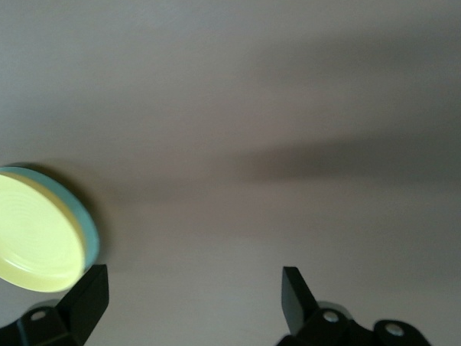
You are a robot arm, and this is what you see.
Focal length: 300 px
### How far to the side of the end effector does the yellow plate at column 27, row 241 lie? (Unit: m) Positive means right.
-0.240

### how far away is the yellow plate at column 27, row 241 from the camera in this shot
(Unit: m)
0.388

